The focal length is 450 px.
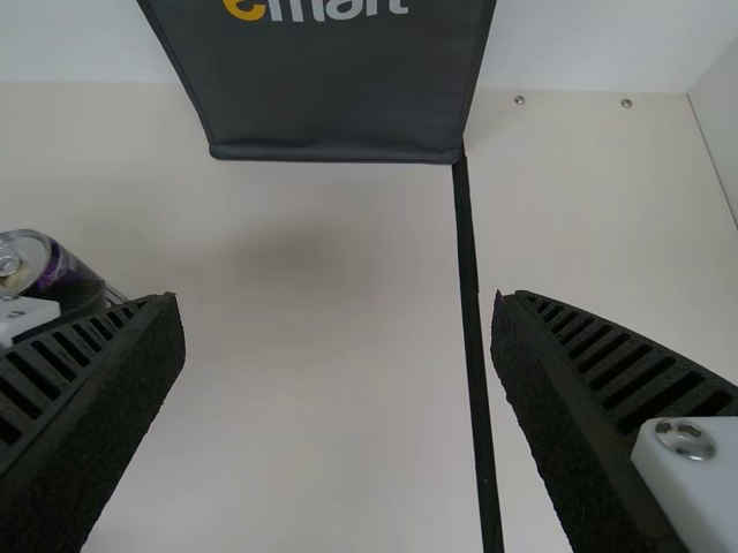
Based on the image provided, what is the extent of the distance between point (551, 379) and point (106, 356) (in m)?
0.083

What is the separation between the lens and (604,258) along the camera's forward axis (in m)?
0.489

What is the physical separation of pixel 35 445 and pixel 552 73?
0.642 m

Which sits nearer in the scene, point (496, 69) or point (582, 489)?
point (582, 489)

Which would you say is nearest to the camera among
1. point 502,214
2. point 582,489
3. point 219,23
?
point 582,489

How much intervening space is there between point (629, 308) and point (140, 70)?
2.110 ft

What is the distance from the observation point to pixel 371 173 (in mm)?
531

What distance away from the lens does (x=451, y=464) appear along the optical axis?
39.9 centimetres

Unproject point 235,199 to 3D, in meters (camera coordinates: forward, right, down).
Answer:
(0.514, -0.152, -0.086)

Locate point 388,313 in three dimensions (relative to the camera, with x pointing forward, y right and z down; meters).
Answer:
(0.458, 0.018, 0.038)

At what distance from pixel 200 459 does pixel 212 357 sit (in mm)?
92

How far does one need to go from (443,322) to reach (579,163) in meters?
0.270

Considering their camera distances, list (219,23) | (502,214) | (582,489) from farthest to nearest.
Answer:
(502,214) > (219,23) > (582,489)

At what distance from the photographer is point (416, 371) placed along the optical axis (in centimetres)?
43.4

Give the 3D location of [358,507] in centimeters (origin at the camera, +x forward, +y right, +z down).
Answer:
(38.4, -1.0, 19.8)

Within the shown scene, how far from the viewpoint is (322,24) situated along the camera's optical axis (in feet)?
1.235

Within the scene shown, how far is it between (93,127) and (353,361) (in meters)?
0.437

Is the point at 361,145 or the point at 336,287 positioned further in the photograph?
the point at 361,145

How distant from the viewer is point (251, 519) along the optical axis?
37.9 cm

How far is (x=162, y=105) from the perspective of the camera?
0.572 metres

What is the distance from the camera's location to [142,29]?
1.704 ft

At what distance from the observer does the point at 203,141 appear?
54.8cm

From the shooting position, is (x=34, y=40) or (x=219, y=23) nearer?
(x=219, y=23)
